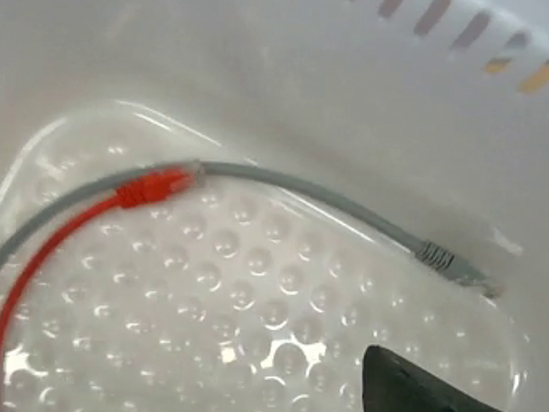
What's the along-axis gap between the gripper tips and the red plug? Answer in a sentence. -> Measured along the approach axis, the fingertips are short of the red plug by 6.0 in.
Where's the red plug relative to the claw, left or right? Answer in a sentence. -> To center on the red plug, the arm must translate left.
